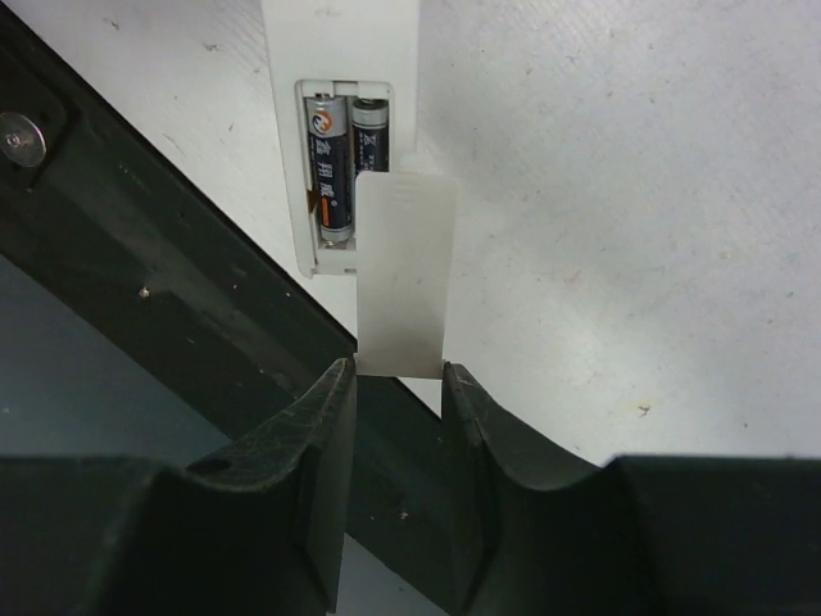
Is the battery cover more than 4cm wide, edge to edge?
No.

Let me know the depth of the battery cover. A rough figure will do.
12cm.

